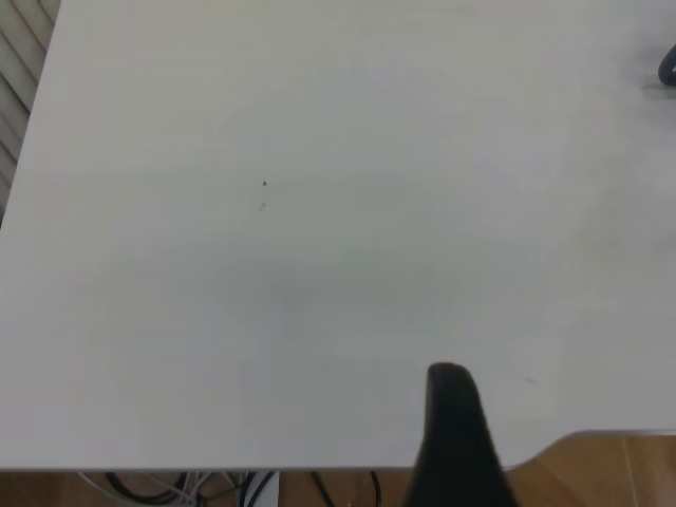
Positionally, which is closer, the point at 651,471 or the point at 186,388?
the point at 186,388

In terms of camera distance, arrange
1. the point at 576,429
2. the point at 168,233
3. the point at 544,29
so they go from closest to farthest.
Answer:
the point at 576,429
the point at 168,233
the point at 544,29

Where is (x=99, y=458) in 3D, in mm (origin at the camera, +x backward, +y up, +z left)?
(-449, -136, 169)

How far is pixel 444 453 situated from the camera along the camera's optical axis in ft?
0.379

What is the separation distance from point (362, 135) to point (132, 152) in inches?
7.84

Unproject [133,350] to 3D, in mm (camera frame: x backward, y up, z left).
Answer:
(-483, -66, 157)

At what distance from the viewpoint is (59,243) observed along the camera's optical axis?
0.524m

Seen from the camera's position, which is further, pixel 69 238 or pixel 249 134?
pixel 249 134

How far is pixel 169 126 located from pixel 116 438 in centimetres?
27.0

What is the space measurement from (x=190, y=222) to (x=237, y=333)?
10.7 centimetres

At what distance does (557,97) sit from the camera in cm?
57.3

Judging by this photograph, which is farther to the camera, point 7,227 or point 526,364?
point 7,227

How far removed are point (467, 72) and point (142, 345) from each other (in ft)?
1.203

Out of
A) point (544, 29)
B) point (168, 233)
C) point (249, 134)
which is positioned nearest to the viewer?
point (168, 233)

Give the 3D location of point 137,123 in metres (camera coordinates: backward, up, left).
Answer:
(-0.575, 0.122, 0.183)

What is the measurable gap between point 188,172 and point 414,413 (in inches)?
18.86

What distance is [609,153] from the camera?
545 mm

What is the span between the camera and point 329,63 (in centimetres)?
59.8

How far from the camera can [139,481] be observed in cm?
136.5

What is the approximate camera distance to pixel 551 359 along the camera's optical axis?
47.0 centimetres

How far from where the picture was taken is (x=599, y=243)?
0.509m

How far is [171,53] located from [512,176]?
33.3 centimetres

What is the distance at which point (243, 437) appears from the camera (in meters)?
0.453
